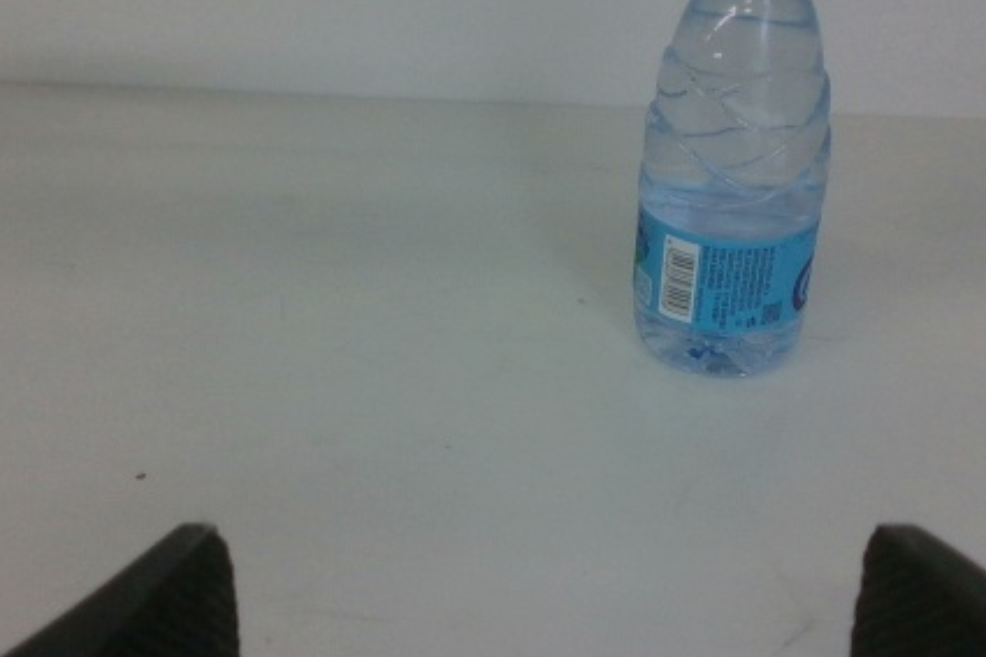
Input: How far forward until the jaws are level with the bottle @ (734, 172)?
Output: 23.5 centimeters
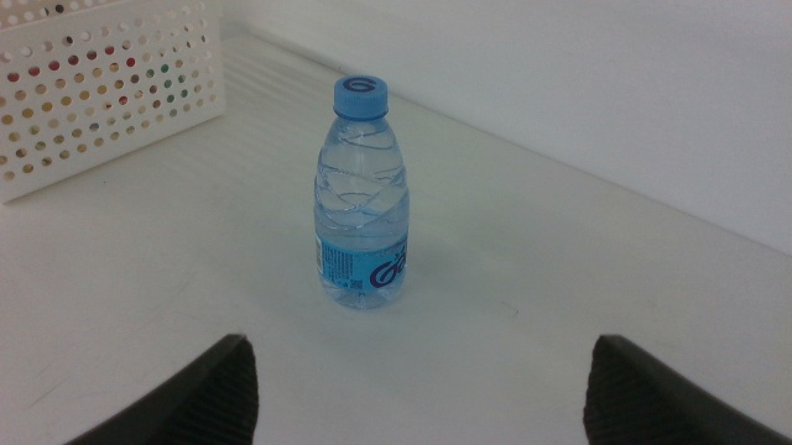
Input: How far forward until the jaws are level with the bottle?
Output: 22.8 centimeters
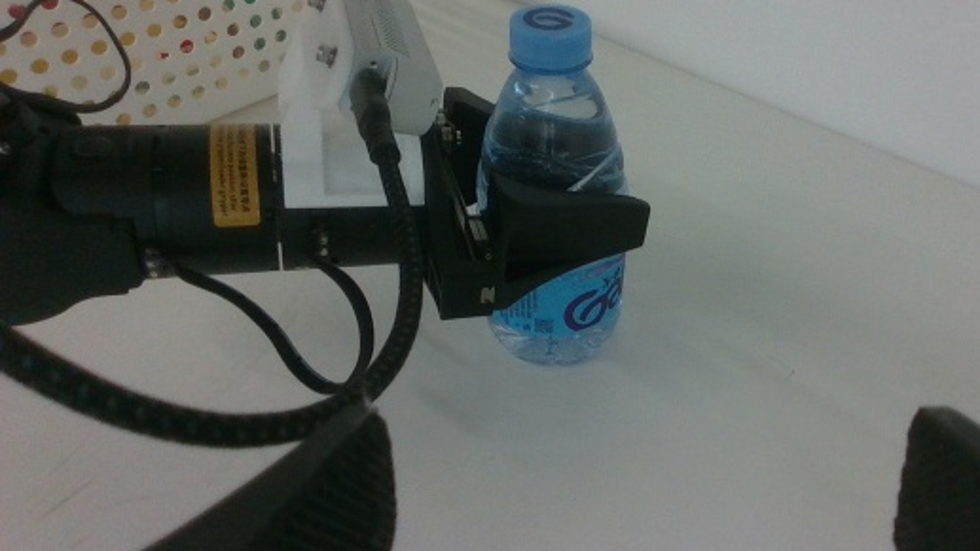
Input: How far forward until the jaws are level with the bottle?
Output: 21.9 centimeters
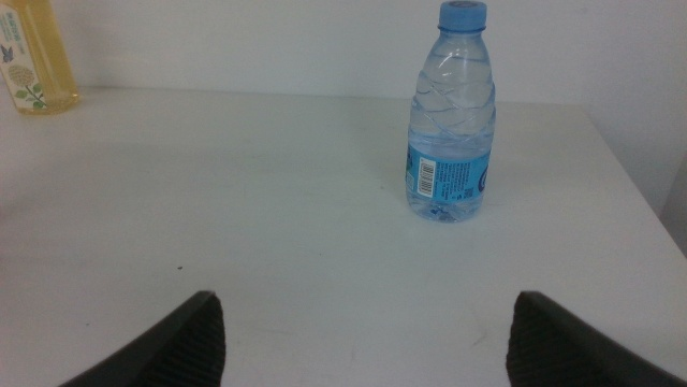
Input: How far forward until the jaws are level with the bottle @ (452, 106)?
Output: 23.2 centimeters
